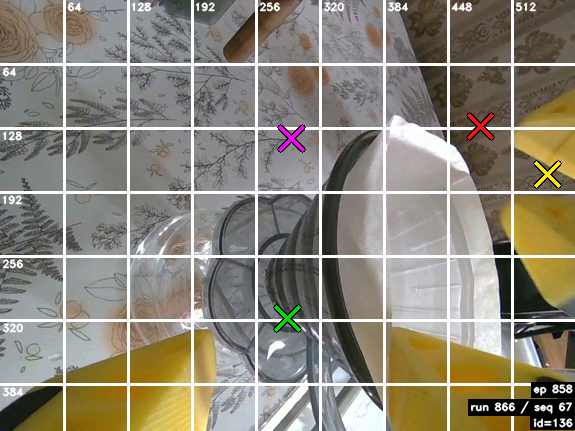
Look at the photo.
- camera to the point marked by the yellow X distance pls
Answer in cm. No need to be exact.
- About 61 centimetres
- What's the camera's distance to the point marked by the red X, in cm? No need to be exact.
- About 65 centimetres
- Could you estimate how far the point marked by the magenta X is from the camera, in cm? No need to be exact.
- About 35 centimetres
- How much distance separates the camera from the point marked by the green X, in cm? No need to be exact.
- About 17 centimetres
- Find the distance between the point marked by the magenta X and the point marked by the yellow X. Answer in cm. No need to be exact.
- About 52 centimetres
